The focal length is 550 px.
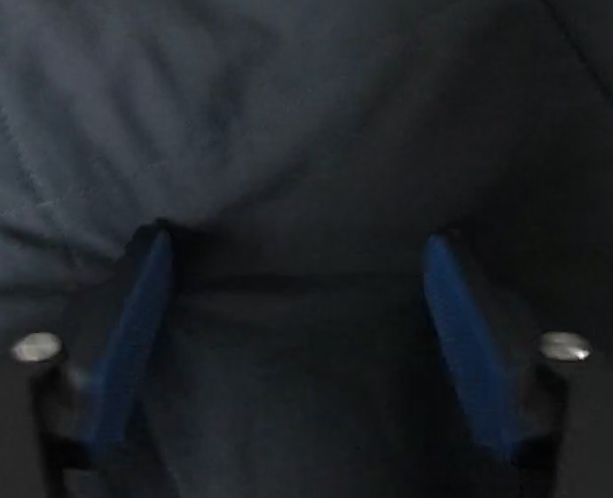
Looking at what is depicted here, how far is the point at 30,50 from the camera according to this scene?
115mm

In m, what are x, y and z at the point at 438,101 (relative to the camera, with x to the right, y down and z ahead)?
(0.032, -0.035, 0.127)

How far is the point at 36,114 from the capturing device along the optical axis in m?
0.115

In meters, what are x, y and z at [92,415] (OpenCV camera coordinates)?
(-0.034, 0.028, 0.082)

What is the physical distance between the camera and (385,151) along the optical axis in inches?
4.99

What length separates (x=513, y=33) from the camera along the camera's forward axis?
0.131 metres

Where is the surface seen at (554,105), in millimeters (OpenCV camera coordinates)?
(66, -35, 132)

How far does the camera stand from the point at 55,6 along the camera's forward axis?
11.7cm

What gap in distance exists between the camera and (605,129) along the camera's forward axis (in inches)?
5.26

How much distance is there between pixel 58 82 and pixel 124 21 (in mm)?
22

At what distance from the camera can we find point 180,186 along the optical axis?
12.2cm

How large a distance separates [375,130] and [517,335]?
0.191 feet

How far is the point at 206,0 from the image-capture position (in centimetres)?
12.2

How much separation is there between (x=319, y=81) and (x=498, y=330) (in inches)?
2.68

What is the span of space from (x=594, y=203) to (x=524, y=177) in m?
0.023

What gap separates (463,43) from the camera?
0.424 ft

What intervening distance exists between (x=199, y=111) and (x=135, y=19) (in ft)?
0.096

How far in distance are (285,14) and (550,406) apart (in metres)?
0.104
